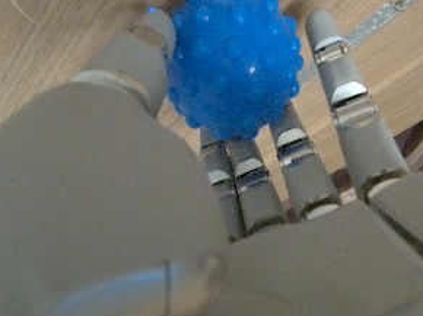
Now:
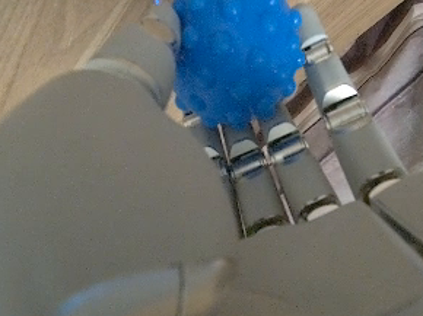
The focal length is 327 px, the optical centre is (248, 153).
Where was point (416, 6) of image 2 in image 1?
out of view
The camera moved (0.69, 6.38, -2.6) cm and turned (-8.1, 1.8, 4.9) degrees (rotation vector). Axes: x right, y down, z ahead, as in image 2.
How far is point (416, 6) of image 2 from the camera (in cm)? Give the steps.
In image 1: out of view, so can't triangulate
Depth by eye ≈ 44.9 cm
